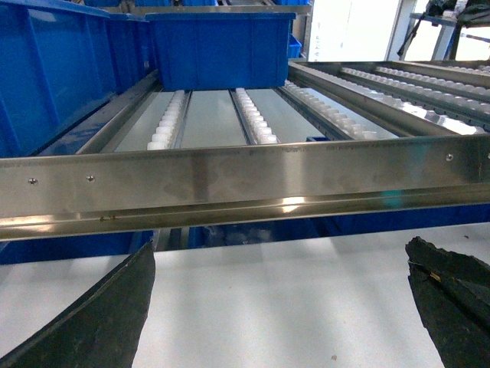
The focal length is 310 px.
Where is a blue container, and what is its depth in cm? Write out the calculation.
Pixel: (207, 50)
Opposite edges: (157, 52), (286, 50)
Apparent size = √((286 - 157)² + (52 - 50)²) = 129 px
Physical size ≈ 31.3 cm
Distance from the camera = focal length · physical size / apparent size = 310 · 31.3 / 129 = 75.2 cm
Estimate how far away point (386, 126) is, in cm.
53.8
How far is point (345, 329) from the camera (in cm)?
35.2
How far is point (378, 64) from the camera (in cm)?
122.4
